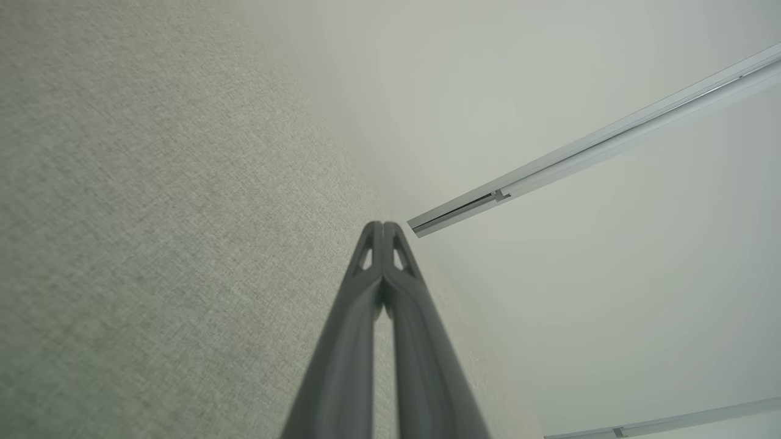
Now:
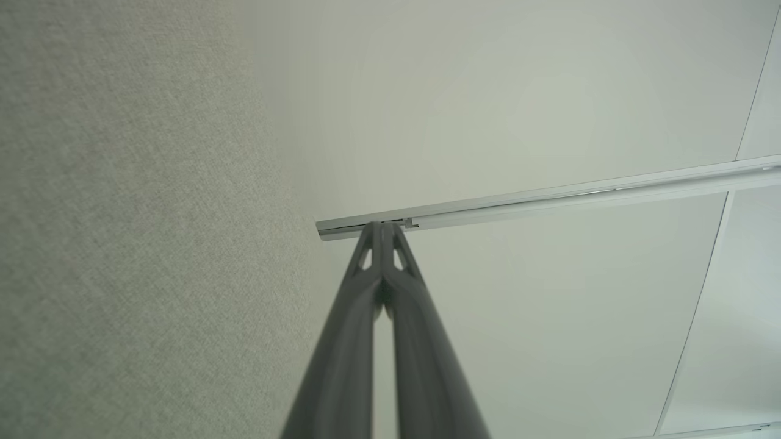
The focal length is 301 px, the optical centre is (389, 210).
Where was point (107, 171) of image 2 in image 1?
[227, 205]
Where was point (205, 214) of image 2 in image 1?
[309, 225]
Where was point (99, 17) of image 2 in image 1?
[186, 92]
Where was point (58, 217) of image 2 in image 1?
[203, 246]
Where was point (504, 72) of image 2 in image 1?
out of view
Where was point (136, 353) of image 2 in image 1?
[287, 345]
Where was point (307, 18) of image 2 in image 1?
[342, 39]
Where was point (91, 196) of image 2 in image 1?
[222, 226]
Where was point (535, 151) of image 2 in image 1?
[620, 69]
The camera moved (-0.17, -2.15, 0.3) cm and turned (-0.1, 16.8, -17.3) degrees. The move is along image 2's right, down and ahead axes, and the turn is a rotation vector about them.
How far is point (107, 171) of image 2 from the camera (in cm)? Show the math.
In image 1: (227, 205)
Lens distortion: too large to triangulate
Estimated depth ≈ 14.9 cm
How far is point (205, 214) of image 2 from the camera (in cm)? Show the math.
In image 1: (309, 225)
Lens distortion: small
Without the rotation = (309, 225) rotated by (0.1, -16.8, 17.3) degrees = (204, 184)
Disparity in y = 184 - 214 = -30 px
Pixels from centre = 184 - 210 = -26 px
Depth = (focal length * move down - pixels from centre * move ahead) / disparity = (301 * (-2.15) - (-26) * 0.3) / (-30) = (-647.15 - (-7.8)) / (-30) = -639.35 / (-30) = 21.3 cm
